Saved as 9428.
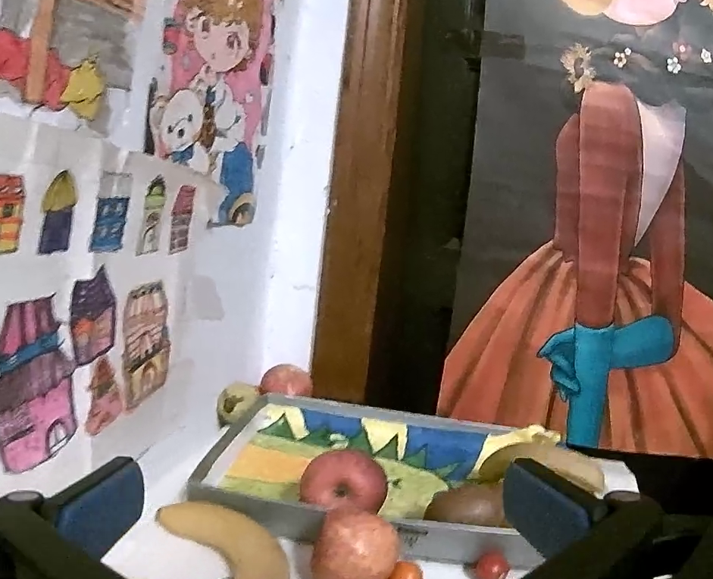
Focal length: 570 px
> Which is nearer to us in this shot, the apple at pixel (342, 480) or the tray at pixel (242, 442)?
The apple is nearer.
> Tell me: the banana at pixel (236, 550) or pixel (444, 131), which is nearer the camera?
That's the banana at pixel (236, 550).
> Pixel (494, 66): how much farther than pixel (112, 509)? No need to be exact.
By about 0.78 m.
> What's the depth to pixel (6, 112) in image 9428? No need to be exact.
The camera is 0.26 m from pixel (6, 112) in image 9428.
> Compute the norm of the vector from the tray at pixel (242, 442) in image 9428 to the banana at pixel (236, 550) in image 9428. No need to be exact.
~0.21 m
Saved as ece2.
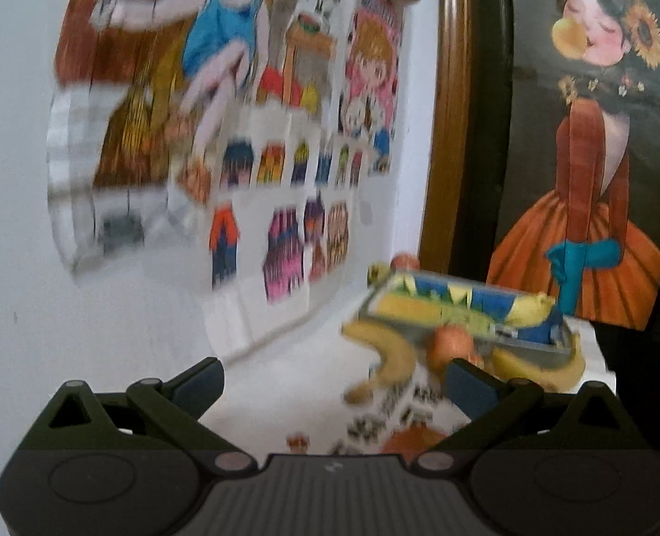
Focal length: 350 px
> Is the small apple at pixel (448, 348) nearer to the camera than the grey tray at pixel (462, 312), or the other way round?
The small apple is closer to the camera.
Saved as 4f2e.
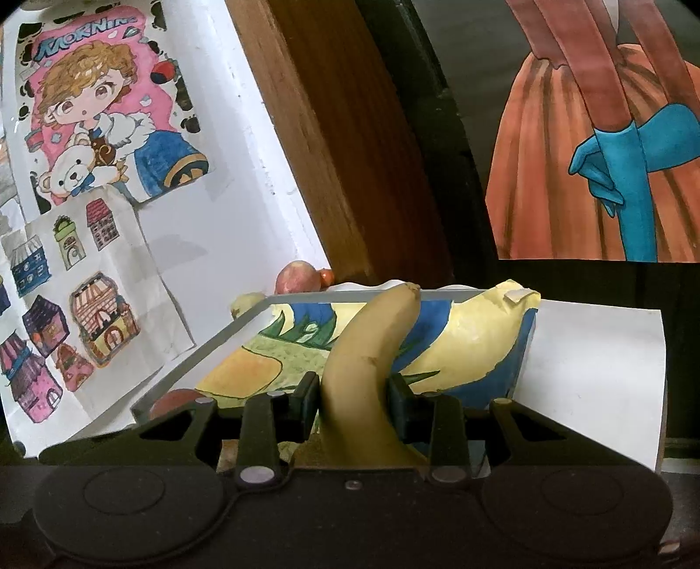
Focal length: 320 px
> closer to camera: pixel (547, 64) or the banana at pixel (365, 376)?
The banana at pixel (365, 376) is closer.
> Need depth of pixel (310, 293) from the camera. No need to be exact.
The depth is 0.41 m.
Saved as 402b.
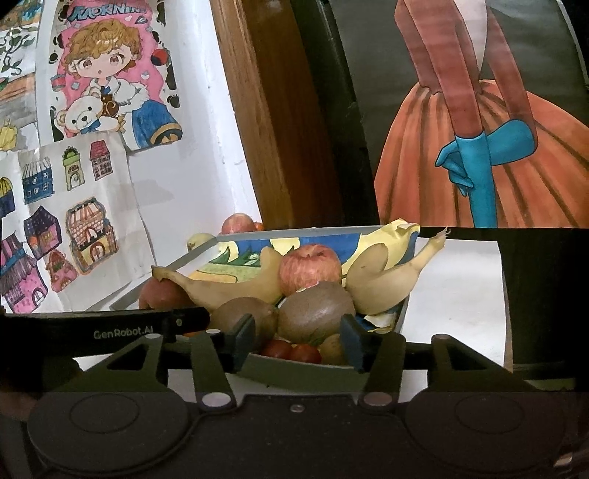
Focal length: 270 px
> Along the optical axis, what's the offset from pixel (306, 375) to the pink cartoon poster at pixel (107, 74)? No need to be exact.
0.15 m behind.
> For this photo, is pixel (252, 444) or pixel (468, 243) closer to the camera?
Pixel (252, 444) is nearer the lens.
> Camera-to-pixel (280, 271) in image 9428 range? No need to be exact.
Estimated at 0.76 m.
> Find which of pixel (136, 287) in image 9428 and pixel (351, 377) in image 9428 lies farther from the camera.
Pixel (351, 377) in image 9428, by depth.
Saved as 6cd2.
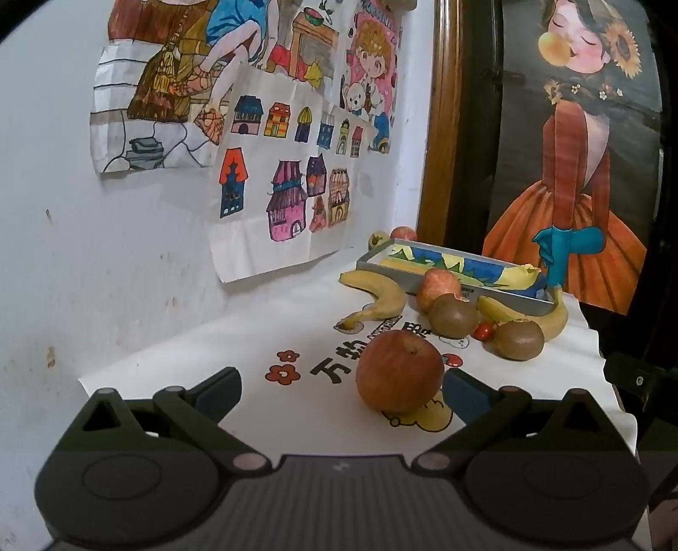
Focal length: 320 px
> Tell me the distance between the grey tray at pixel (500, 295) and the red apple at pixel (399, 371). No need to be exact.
They're about 0.30 m apart.
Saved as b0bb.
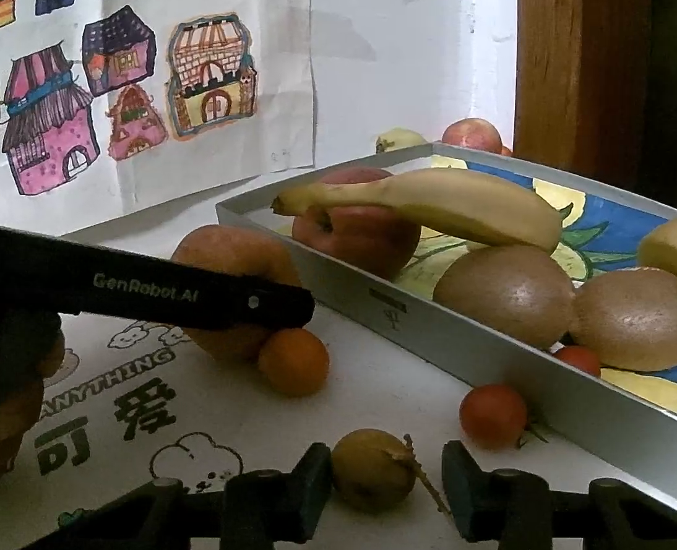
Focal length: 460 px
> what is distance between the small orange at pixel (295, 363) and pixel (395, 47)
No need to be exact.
Best guess: 0.39 m.
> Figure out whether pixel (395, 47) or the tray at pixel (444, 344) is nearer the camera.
The tray at pixel (444, 344) is in front.
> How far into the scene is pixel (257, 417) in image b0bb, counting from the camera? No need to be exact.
Depth: 0.19 m.
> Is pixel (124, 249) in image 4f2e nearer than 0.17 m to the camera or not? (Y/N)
N
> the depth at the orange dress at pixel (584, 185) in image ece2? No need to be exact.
The depth is 0.76 m.
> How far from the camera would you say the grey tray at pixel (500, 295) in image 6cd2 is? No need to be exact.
I'd estimate 0.44 m.
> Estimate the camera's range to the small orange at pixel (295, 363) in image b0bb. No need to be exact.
Somewhere near 0.19 m.
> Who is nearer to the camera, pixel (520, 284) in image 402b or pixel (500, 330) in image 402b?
It looks like pixel (500, 330) in image 402b is nearer.
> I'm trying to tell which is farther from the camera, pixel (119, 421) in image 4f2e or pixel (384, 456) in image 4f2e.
Pixel (119, 421) in image 4f2e lies farther out.
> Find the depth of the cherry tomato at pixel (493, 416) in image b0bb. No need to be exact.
The camera is 0.16 m from the cherry tomato at pixel (493, 416) in image b0bb.
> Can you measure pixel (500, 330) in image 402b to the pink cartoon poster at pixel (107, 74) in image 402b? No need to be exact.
Around 0.64 m, point to point.
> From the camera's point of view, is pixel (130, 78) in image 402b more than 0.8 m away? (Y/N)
N
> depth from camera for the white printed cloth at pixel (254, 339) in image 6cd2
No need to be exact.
Somewhere near 0.33 m.
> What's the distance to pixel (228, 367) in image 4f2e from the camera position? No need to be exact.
Around 0.39 m.
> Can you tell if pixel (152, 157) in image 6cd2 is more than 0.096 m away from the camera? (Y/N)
Y
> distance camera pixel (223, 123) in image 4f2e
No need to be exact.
About 0.42 m from the camera.
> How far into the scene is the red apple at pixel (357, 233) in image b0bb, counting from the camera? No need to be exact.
0.24 m from the camera.
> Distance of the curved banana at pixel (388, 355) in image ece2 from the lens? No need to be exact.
I'd say 0.43 m.
